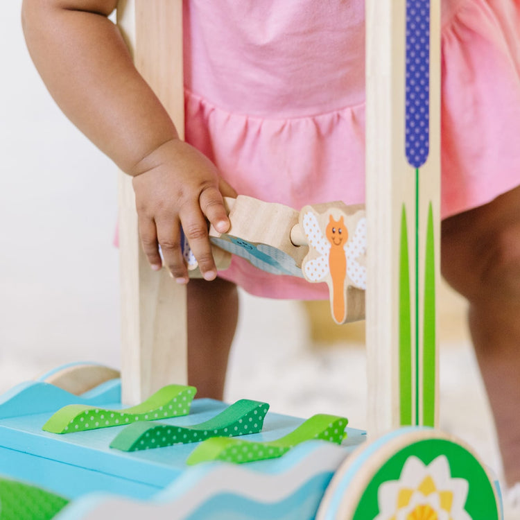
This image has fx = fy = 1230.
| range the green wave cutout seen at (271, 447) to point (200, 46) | 36.6 centimetres. |
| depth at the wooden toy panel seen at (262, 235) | 81.7 centimetres. |
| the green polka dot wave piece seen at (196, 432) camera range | 78.9 centimetres. |
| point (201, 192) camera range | 86.0 centimetres. |
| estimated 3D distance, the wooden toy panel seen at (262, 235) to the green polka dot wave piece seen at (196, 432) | 13.7 centimetres. |
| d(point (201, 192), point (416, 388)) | 21.7 centimetres. |
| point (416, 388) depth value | 74.5 centimetres. |
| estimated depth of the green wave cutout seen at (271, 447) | 74.5 centimetres. |
